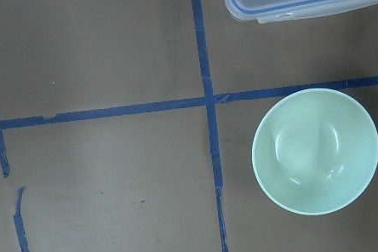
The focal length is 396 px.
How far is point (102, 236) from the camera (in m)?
0.484
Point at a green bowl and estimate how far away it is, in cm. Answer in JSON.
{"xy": [314, 153], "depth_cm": 46.8}
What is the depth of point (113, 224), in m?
0.482
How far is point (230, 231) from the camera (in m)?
0.490
